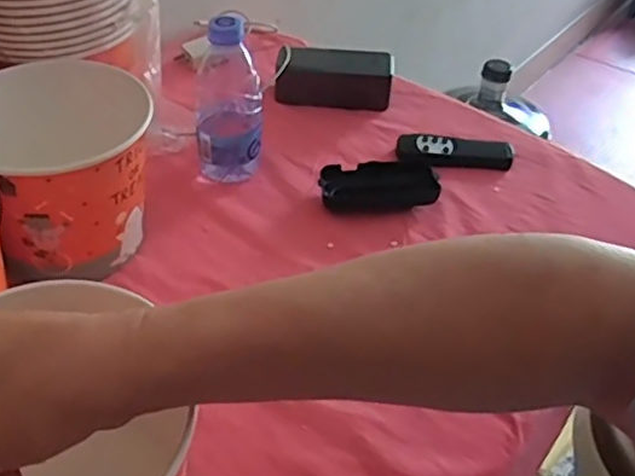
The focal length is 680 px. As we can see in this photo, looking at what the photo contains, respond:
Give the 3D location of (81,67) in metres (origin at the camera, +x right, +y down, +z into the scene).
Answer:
(-0.199, -0.144, 0.550)

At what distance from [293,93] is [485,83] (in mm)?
724

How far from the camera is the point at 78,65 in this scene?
0.548 meters

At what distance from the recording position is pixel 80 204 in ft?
1.651

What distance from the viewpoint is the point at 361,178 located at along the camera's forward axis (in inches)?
26.06

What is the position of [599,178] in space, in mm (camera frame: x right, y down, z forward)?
(273, -61, 707)

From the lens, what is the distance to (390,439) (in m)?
0.491

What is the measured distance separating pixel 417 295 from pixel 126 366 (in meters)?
0.138

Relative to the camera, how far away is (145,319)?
29.4 centimetres

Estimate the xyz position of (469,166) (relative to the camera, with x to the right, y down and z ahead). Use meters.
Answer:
(0.150, -0.074, 0.708)

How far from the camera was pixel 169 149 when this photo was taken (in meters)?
0.689

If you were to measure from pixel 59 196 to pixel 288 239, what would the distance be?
214mm

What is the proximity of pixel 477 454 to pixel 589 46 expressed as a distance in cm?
207.4

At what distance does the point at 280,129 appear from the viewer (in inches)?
28.53

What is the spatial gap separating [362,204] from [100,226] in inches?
9.69

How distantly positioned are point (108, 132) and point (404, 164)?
29.2 cm

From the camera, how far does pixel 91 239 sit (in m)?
0.535

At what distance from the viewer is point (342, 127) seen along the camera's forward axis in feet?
2.457
